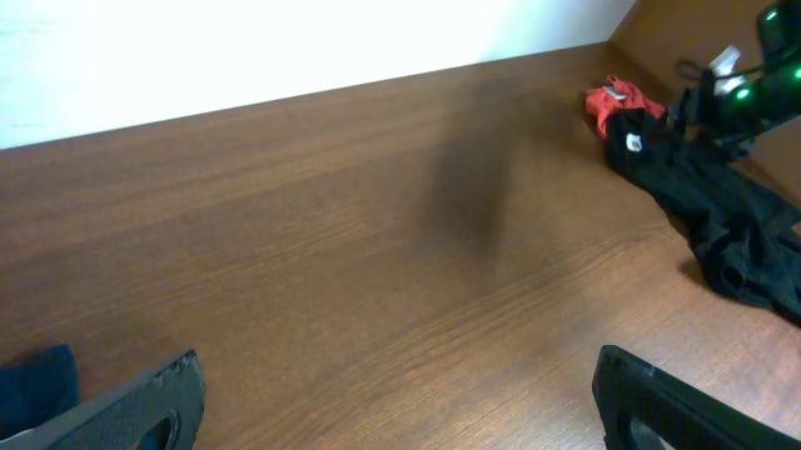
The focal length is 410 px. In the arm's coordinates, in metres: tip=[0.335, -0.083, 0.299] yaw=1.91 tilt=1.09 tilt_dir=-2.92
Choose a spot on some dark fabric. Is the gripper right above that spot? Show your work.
Dark fabric: at (40, 381)
Where the gripper would land: below the picture
Offset right in the picture ≈ -0.225 m
Offset up in the picture ≈ 0.055 m
Picture right, in the arm's axes = (cos(yaw), sin(yaw)) = (cos(1.91), sin(1.91)) = (-0.333, 0.943)
Picture up, in the arm's axes = (-sin(yaw), cos(yaw)) = (-0.943, -0.333)
Move = offset right * picture right + offset up * picture up = -0.225 * (-0.333, 0.943) + 0.055 * (-0.943, -0.333) = (0.023, -0.230) m
Goal = tip + move = (0.335, -0.083) + (0.023, -0.230) = (0.358, -0.313) m
Length of the move = sqrt(0.023^2 + (-0.230)^2) = 0.231 m
Lined up (within 0.02 m)? 0.231 >= 0.02, so no
